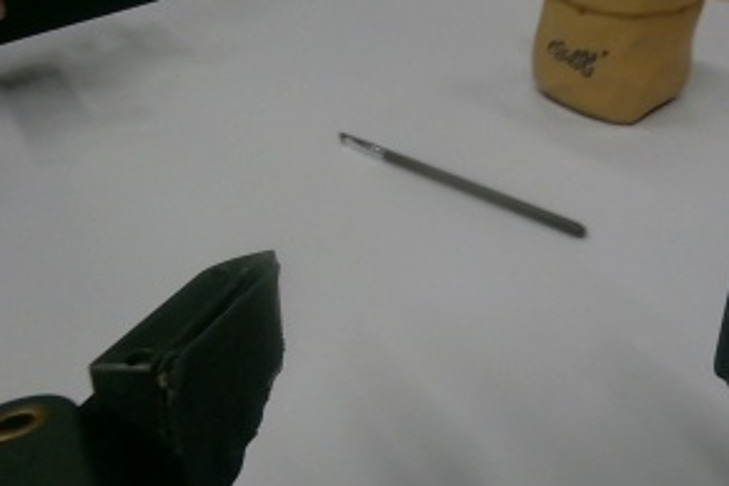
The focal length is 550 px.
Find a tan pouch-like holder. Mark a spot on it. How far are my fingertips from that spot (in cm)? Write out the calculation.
Where the fingertips would meet: at (488, 289), depth ≈ 11.2 cm
Tan pouch-like holder: at (622, 33), depth ≈ 25.7 cm
Forward = object depth - fingertip depth = 25.7 - 11.2 = 14.5 cm
Right of the fingertips ≈ 7.5 cm
Down from the fingertips ≈ -11.3 cm
Distance = sqrt(forward^2 + right^2 + down^2) = sqrt(14.5^2 + 7.5^2 + (-11.3)^2) = 19.9 cm
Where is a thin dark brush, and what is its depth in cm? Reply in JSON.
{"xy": [462, 184], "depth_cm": 26.3}
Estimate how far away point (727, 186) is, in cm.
24.5
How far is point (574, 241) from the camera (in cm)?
22.9
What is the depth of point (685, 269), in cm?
21.2
